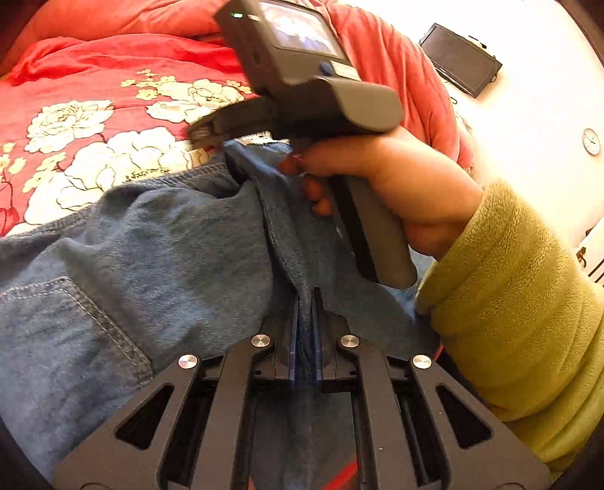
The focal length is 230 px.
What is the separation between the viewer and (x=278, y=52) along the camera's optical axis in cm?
8.0

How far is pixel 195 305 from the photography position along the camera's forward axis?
0.099 meters

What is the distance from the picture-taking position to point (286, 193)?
0.140 metres

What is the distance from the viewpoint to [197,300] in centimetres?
10.1

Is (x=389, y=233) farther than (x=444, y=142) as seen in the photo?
No

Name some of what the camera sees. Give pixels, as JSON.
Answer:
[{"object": "round clock", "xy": [591, 141]}, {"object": "dark screen", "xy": [461, 60]}, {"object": "red floral bedspread", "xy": [75, 124]}]

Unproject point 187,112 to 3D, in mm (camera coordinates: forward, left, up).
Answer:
(225, 136, 155)

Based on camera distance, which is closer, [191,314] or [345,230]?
[191,314]

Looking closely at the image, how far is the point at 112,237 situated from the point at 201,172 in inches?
2.97

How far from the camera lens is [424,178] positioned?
8.9 centimetres

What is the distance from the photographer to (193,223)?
0.374 ft

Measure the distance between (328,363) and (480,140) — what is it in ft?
6.760

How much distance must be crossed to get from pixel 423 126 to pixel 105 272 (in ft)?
2.127

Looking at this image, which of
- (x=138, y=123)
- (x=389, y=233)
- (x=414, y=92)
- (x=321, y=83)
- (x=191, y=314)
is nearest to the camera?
(x=321, y=83)

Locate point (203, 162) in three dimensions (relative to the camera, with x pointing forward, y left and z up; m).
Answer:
(0.189, 0.088, 0.071)

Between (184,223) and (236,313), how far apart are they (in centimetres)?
5.5

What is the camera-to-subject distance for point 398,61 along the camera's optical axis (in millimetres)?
396

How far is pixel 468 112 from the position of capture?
51.85 inches
